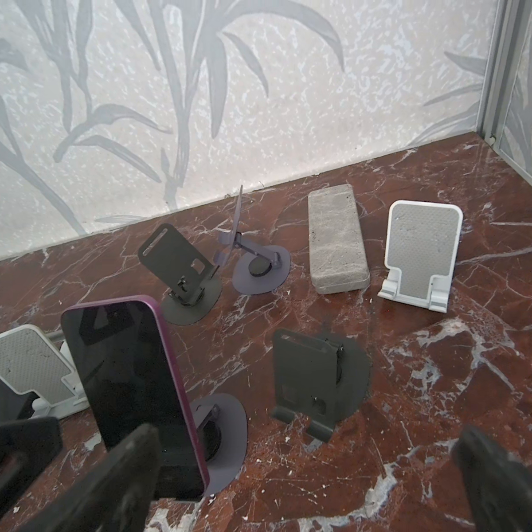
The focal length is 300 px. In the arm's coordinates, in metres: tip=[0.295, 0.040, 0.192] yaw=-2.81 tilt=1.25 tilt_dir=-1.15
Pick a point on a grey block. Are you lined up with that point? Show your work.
Grey block: pixel (339, 272)
Going straight down, the gripper lands at: (367, 522)
Gap right in the image ~ 0.000 m
Gap up in the image ~ 0.203 m
Image right, in the arm's axes = (cos(yaw), sin(yaw)) = (cos(-2.81), sin(-2.81)) = (-0.946, -0.326)
Image up, in the arm's axes = (-sin(yaw), cos(yaw)) = (0.326, -0.946)
Move = gap right * image right + gap up * image up = 0.000 * (-0.946, -0.326) + 0.203 * (0.326, -0.946) = (0.066, -0.192) m
Goal = tip + move = (0.295, 0.040) + (0.066, -0.192) = (0.361, -0.152) m
Distance to move = sqrt(0.066**2 + (-0.192)**2) = 0.203 m
Lined up (within 0.02 m)? 0.203 >= 0.02, so no
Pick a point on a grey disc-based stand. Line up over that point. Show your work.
Grey disc-based stand: pixel (322, 368)
Going straight down, the gripper lands at: (367, 522)
Gap right in the image ~ -0.018 m
Gap up in the image ~ 0.082 m
Image right, in the arm's axes = (cos(yaw), sin(yaw)) = (cos(-2.81), sin(-2.81)) = (-0.946, -0.326)
Image up, in the arm's axes = (-sin(yaw), cos(yaw)) = (0.326, -0.946)
Move = gap right * image right + gap up * image up = -0.018 * (-0.946, -0.326) + 0.082 * (0.326, -0.946) = (0.044, -0.072) m
Goal = tip + move = (0.295, 0.040) + (0.044, -0.072) = (0.339, -0.032) m
Distance to move = sqrt(0.044**2 + (-0.072)**2) = 0.084 m
Already lined up (within 0.02 m)? 0.084 >= 0.02, so no
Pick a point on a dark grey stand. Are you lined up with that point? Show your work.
Dark grey stand: pixel (168, 256)
Going straight down, the gripper lands at: (367, 522)
Gap right in the image ~ -0.191 m
Gap up in the image ~ 0.222 m
Image right, in the arm's axes = (cos(yaw), sin(yaw)) = (cos(-2.81), sin(-2.81)) = (-0.946, -0.326)
Image up, in the arm's axes = (-sin(yaw), cos(yaw)) = (0.326, -0.946)
Move = gap right * image right + gap up * image up = -0.191 * (-0.946, -0.326) + 0.222 * (0.326, -0.946) = (0.253, -0.148) m
Goal = tip + move = (0.295, 0.040) + (0.253, -0.148) = (0.548, -0.108) m
Distance to move = sqrt(0.253**2 + (-0.148)**2) = 0.293 m
Lined up (within 0.02 m)? 0.293 >= 0.02, so no
